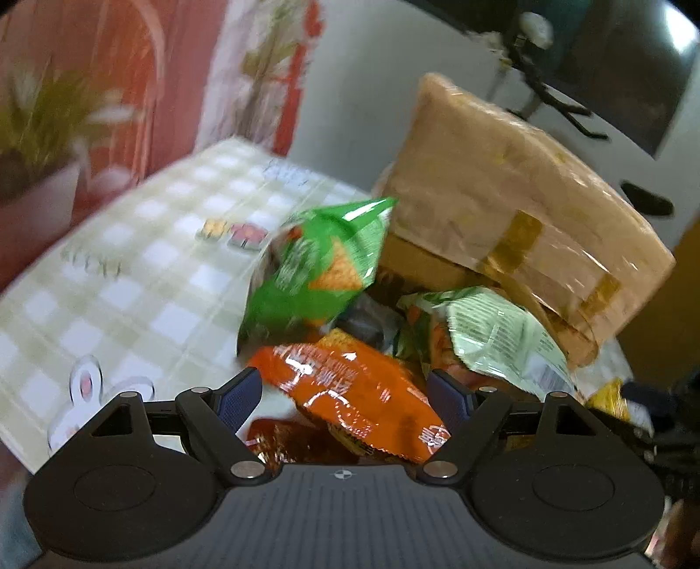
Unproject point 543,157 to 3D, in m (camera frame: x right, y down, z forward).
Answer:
(0.147, -0.102, 0.193)

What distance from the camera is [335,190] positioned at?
0.500 m

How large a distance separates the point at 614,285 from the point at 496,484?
288mm

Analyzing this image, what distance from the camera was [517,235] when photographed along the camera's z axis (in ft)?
0.784

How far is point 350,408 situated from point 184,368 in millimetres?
137

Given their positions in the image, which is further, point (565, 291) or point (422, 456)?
point (565, 291)

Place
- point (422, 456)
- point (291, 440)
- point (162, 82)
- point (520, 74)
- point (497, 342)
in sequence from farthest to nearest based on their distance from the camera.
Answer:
point (520, 74)
point (162, 82)
point (291, 440)
point (497, 342)
point (422, 456)

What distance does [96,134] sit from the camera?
0.275 m

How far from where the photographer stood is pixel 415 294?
0.304 metres

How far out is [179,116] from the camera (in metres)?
0.407

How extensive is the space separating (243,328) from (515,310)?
189 mm

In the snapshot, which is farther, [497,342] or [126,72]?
[126,72]

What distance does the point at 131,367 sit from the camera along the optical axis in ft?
0.674

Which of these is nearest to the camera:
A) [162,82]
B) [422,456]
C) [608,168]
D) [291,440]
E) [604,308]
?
[422,456]

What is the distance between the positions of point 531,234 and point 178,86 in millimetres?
490

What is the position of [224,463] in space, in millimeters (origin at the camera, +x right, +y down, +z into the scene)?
(-26, 36, 61)

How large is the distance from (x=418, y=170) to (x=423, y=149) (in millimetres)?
17

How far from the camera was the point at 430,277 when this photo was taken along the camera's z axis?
0.961ft

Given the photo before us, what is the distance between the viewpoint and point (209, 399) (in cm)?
9.7

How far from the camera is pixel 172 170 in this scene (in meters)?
0.406

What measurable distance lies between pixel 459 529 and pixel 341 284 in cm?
17.2

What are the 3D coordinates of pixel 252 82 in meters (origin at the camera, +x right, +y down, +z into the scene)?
(-0.181, -0.420, 0.527)
